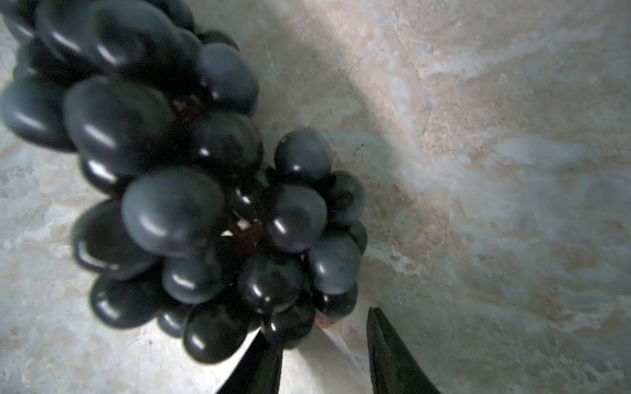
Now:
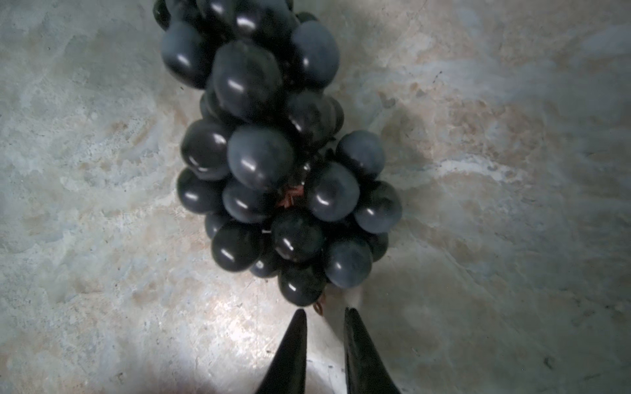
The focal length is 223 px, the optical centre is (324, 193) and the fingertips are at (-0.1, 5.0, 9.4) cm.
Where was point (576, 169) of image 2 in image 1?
[468, 271]
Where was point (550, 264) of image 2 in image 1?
[430, 359]
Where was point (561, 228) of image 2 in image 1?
[445, 326]
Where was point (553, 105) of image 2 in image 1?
[460, 204]
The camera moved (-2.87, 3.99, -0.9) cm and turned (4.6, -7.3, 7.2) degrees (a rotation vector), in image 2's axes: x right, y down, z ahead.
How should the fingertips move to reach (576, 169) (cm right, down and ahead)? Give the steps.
Same point in image 1: (468, 271)
Lens distortion: small
Without the rotation = (468, 271) rotated by (-4.6, 7.3, -7.2) degrees = (529, 278)
Parallax in y = 278 - 169 = 109 px
Pixels from centre = 278 - 193 = 85 px
Depth = (focal length * move down - pixels from centre * move ahead) / parallax = (223 * 3.99 - 85 * (-0.9)) / 109 = (889.77 - (-76.5)) / 109 = 966.27 / 109 = 8.9 cm
Right of the camera = (x - centre x) * depth / focal length = (576 - 324) * 8.9 / 223 = 10.1 cm
Down from the camera = (y - centre y) * depth / focal length = (169 - 193) * 8.9 / 223 = -1.0 cm
From the fingertips = (right, down, depth) - fingertips = (10.1, -1.0, 8.9) - (-0.1, 5.0, 9.4) = (10.2, -6.0, -0.5) cm
Between the fingers? no
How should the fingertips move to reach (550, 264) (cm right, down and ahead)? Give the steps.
Same point in image 1: (430, 359)
Lens distortion: small
Without the rotation = (430, 359) rotated by (-4.6, 7.3, -7.2) degrees = (501, 385)
Parallax in y = 385 - 264 = 121 px
Pixels from centre = 385 - 193 = 192 px
Depth = (focal length * move down - pixels from centre * move ahead) / parallax = (223 * 3.99 - 192 * (-0.9)) / 121 = (889.77 - (-172.8)) / 121 = 1062.57 / 121 = 8.8 cm
Right of the camera: about 8.9 cm
Down from the camera: about 2.6 cm
From the fingertips = (right, down, depth) - fingertips = (8.9, 2.6, 8.8) - (-0.1, 5.0, 9.4) = (9.0, -2.4, -0.6) cm
Between the fingers? no
